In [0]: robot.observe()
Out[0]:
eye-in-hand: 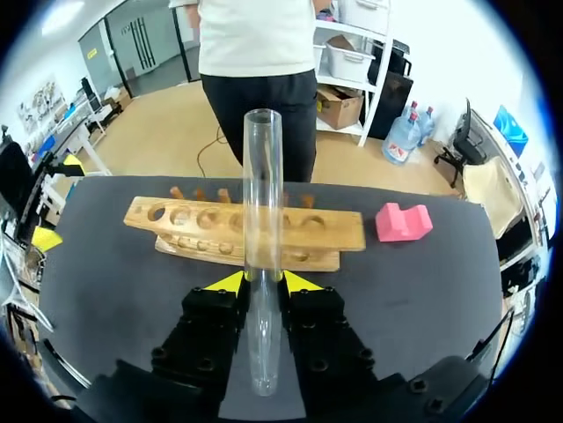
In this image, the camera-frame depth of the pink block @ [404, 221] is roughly 205 mm.
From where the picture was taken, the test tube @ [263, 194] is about 101 mm away.
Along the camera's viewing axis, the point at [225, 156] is 1428 mm out.
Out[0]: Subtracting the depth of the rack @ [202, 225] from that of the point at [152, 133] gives 1558 mm.
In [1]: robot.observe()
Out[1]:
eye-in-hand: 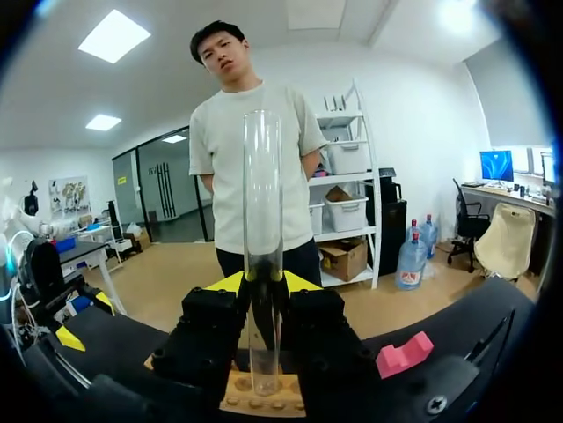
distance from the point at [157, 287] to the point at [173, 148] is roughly 2674 mm
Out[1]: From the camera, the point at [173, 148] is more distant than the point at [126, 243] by 621 mm.
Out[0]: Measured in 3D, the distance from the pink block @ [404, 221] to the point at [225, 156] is 1401 mm.
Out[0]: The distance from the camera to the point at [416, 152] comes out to 1416 mm.
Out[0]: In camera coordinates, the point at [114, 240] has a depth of 230 mm.
